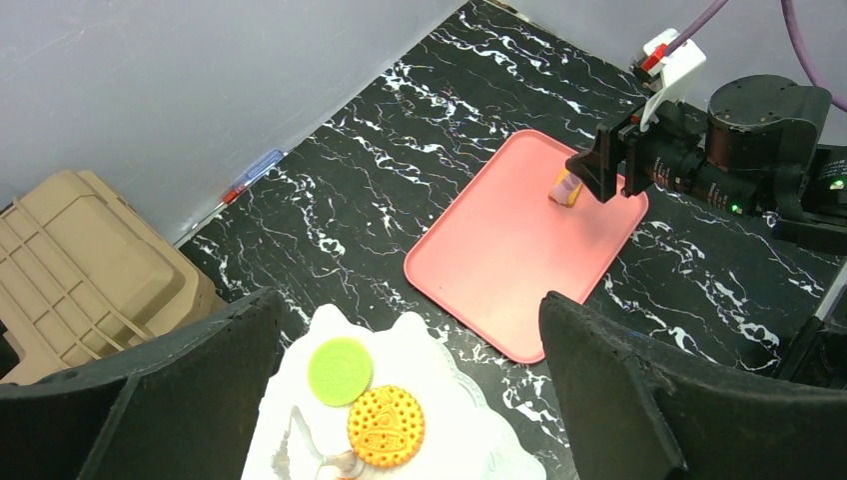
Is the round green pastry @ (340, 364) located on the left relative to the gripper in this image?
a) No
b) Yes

b

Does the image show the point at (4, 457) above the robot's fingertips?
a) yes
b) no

b

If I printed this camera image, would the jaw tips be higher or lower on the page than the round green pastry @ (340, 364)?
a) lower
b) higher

b

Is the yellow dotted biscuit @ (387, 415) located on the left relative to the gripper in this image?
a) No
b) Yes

b

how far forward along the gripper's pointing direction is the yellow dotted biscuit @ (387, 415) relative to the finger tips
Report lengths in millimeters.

8 mm

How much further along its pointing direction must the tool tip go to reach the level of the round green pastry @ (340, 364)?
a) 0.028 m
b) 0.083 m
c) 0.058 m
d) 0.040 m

d

